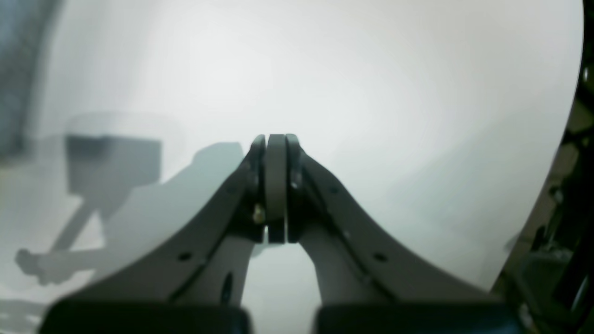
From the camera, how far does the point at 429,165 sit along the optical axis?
24.5 centimetres

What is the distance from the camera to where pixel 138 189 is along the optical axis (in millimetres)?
145

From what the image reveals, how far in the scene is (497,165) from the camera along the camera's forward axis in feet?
0.971

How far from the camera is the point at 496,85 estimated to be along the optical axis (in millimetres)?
253

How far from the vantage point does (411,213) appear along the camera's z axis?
0.256 m

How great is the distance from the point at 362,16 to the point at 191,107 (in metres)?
0.128

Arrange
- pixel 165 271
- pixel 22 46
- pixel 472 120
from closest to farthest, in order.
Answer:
pixel 165 271 → pixel 22 46 → pixel 472 120

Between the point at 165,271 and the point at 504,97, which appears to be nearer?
the point at 165,271

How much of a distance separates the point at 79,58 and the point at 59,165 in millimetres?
54

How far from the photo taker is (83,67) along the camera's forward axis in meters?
0.120

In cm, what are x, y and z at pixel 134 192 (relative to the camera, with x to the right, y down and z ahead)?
(-9.3, 1.5, 14.5)

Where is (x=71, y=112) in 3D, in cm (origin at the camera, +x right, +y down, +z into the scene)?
(-11.0, -2.7, 12.3)

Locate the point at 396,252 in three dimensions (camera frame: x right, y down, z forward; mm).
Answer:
(23, 20, 60)

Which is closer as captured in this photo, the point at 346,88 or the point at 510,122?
the point at 346,88

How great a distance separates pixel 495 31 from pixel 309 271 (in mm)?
276

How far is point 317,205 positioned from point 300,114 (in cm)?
10.7

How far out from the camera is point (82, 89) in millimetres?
122

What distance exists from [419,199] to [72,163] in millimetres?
271

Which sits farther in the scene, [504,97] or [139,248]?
[504,97]

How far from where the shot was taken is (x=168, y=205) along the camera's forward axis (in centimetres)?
15.4

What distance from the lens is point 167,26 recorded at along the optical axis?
129 millimetres

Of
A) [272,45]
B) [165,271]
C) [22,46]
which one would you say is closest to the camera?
[165,271]

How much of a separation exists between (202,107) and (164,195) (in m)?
0.057
